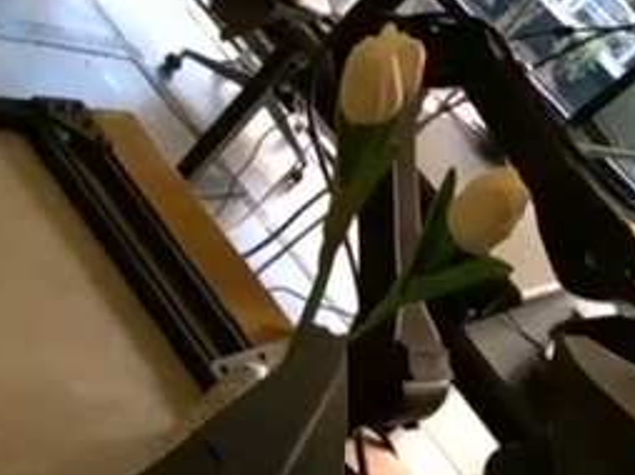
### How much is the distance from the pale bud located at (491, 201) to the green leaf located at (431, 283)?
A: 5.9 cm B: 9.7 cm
A

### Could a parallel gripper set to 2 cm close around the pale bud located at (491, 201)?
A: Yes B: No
B

